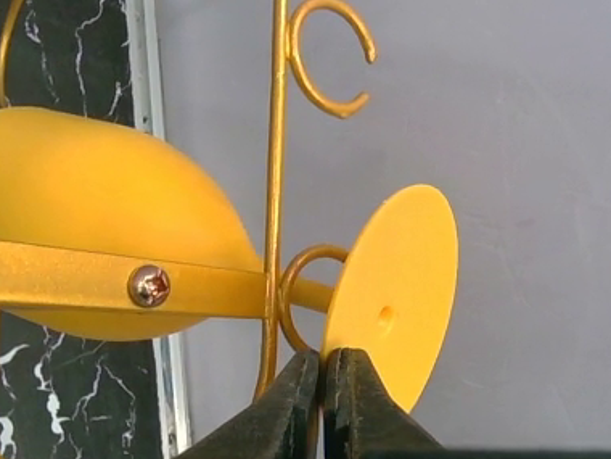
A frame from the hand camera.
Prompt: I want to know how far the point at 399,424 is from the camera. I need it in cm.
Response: 9.1

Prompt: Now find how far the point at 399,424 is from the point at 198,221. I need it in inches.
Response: 4.4

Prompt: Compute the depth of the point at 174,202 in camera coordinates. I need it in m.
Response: 0.189

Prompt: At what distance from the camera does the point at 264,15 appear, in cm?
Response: 47.4

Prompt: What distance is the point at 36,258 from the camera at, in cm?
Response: 12.7

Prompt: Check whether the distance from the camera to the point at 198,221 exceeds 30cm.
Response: nope

